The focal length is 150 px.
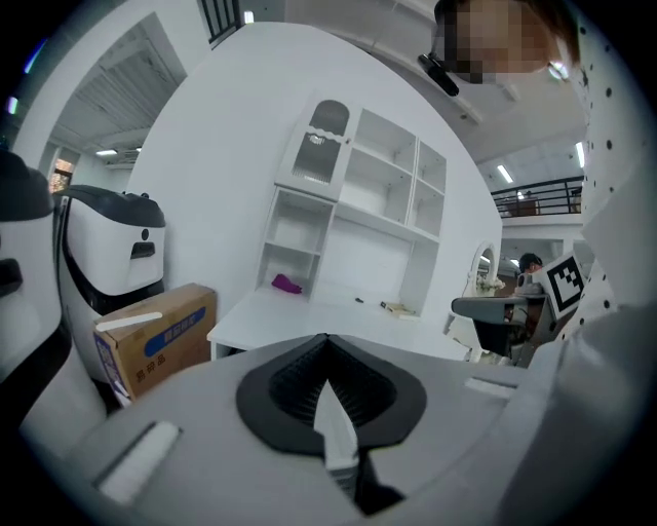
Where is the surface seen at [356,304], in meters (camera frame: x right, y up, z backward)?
(0.167, -0.261, -0.893)

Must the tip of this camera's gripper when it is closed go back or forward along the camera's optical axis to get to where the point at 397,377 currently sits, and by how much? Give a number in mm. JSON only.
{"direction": "back", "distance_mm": 63}

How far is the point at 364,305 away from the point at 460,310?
2.535 feet

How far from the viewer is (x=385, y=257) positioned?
3.358 ft

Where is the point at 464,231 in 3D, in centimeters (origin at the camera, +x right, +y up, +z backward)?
(129.7, 27.7, -118.8)

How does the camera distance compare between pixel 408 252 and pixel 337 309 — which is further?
pixel 408 252

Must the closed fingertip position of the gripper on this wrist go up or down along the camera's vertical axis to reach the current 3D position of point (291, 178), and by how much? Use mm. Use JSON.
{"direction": "up", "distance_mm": 411}

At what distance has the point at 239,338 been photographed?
0.328 metres

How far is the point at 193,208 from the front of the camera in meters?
0.736

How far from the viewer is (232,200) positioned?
0.781m

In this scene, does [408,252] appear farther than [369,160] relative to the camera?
Yes

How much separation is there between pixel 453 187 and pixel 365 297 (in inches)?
50.60

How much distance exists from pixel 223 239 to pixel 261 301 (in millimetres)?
493

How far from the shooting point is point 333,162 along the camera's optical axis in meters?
0.649

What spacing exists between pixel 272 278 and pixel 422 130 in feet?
5.673

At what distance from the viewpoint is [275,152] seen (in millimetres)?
798

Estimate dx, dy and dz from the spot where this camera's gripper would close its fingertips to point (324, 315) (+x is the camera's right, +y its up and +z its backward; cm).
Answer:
(-2.3, -17.6, -51.1)

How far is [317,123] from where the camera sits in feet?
2.017

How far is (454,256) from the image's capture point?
3.848 ft

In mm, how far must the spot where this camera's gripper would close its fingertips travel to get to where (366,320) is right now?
639

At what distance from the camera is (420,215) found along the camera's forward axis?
39.49 inches

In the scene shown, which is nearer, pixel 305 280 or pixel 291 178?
pixel 291 178

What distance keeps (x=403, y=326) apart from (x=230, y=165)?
132.5 centimetres

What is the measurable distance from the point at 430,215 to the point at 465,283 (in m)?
0.946

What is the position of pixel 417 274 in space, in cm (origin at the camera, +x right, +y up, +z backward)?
(59.7, -9.5, -95.8)
